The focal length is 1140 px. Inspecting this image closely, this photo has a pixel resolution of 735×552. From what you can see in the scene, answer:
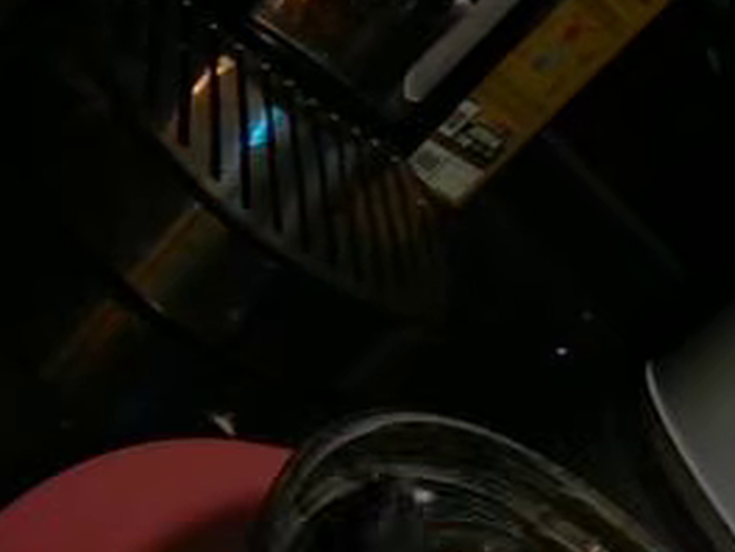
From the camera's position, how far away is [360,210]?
32.7cm

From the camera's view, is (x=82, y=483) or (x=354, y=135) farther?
(x=354, y=135)

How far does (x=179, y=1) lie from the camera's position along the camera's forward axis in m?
0.336

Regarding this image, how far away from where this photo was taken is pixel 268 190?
0.293 m

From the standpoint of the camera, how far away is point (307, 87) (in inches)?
14.01

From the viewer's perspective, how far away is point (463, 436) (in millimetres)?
190

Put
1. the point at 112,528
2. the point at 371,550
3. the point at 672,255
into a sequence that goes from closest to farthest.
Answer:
the point at 371,550 < the point at 112,528 < the point at 672,255

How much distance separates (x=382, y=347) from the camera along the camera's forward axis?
0.310 m

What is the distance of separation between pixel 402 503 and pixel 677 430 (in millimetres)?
408

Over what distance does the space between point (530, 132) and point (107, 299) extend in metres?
0.287

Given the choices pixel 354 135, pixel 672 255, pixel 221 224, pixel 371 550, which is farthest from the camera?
pixel 672 255

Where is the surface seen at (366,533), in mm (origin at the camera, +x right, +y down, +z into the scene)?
(0, 21, 91)

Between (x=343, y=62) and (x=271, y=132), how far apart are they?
49mm

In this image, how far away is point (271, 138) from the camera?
31.6 centimetres

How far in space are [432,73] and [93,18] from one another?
11.7cm

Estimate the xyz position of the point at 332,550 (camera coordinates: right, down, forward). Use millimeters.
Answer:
(-3, 22, 89)

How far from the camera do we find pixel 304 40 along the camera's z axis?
0.350 meters

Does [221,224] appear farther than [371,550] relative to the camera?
Yes

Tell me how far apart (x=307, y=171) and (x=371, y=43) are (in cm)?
5.9

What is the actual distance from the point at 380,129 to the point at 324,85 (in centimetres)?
2.6

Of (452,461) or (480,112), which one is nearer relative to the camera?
(452,461)

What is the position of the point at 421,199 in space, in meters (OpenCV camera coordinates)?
(0.018, -0.025, 0.371)

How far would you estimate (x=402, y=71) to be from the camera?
365 millimetres
